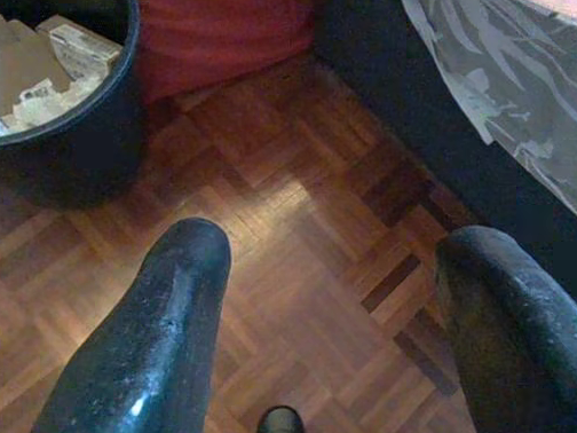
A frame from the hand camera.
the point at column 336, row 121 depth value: 820 mm
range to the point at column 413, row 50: 630 mm
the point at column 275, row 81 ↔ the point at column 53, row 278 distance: 486 mm
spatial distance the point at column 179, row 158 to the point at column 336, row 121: 279 mm
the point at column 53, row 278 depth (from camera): 681 mm
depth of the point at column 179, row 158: 754 mm
